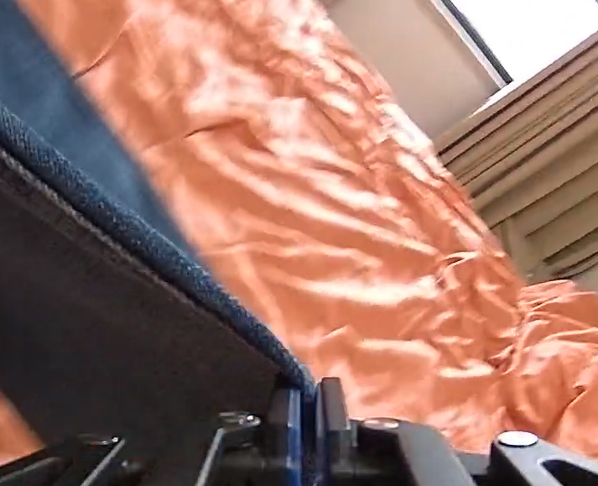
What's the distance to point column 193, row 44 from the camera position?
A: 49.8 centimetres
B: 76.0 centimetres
B: 76.0 centimetres
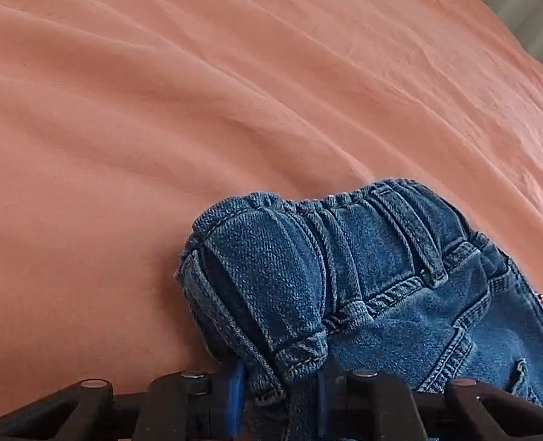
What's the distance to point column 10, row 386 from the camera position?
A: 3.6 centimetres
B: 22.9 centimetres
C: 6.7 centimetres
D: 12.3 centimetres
D: 12.3 centimetres
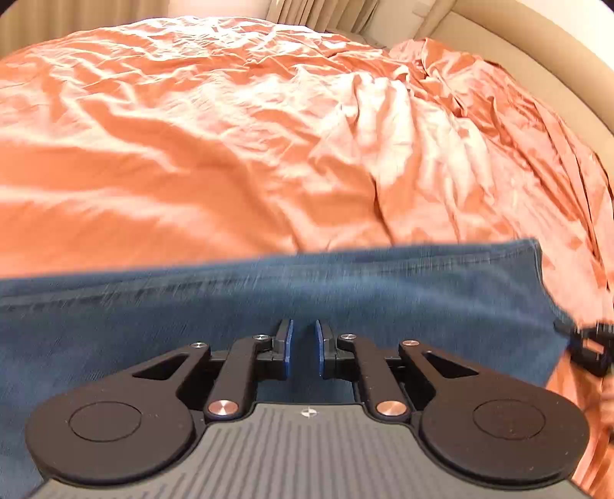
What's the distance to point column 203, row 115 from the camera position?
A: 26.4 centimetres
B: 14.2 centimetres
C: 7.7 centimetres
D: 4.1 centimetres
A: 26.4 centimetres
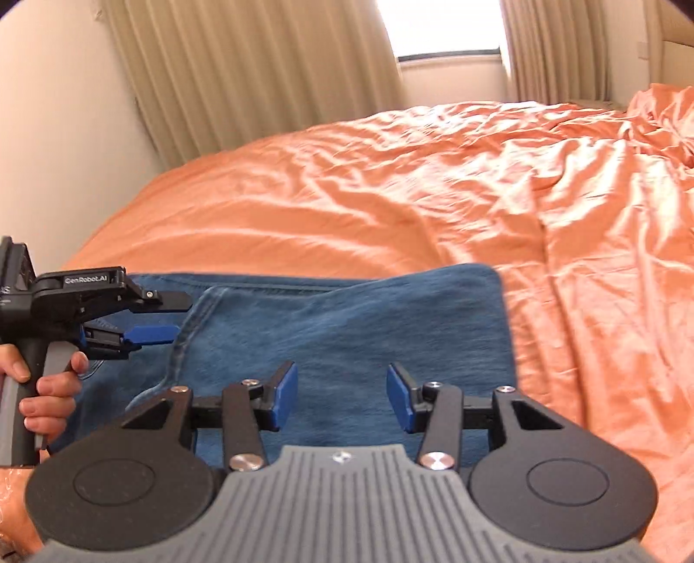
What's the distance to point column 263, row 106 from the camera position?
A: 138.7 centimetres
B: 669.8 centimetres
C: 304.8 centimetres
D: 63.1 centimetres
A: 138.7 centimetres
